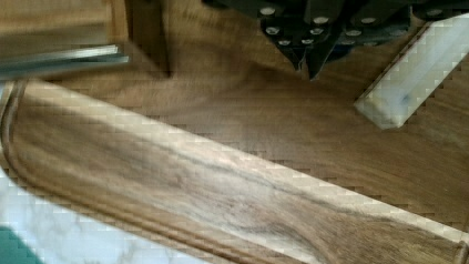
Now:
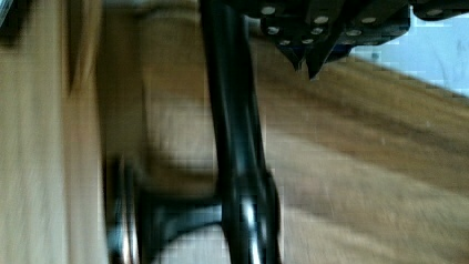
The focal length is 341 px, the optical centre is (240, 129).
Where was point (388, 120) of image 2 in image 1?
out of view
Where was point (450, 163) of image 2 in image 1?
out of view
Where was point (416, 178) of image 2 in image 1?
out of view
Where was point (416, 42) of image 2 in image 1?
out of view
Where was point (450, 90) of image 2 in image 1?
out of view
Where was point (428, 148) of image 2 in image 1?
out of view
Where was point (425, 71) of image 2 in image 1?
out of view
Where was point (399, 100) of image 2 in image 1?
out of view
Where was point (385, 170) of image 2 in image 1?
out of view
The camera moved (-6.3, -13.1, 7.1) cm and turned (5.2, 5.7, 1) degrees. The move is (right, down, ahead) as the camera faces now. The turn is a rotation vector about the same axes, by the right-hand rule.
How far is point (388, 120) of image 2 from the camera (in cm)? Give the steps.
Match in image 1: out of view, so can't triangulate
Depth ≈ 22.6 cm
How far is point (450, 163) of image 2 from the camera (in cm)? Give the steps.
Match in image 1: out of view, so can't triangulate
Depth ≈ 22.5 cm
